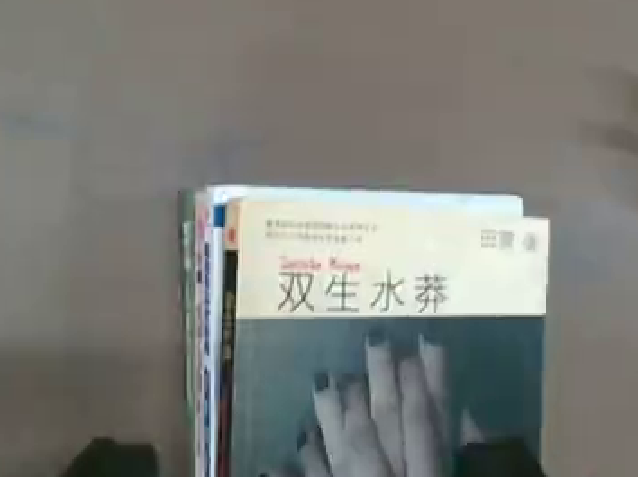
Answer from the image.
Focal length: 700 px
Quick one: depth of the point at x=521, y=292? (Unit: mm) 355 millimetres
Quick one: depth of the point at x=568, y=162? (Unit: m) 0.443 metres
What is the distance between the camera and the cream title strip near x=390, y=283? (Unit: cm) 32.5 centimetres
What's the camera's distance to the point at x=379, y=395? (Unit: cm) 31.8 centimetres
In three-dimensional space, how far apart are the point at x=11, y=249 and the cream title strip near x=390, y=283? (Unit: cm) 16.9 centimetres
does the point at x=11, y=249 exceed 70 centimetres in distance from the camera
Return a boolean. false
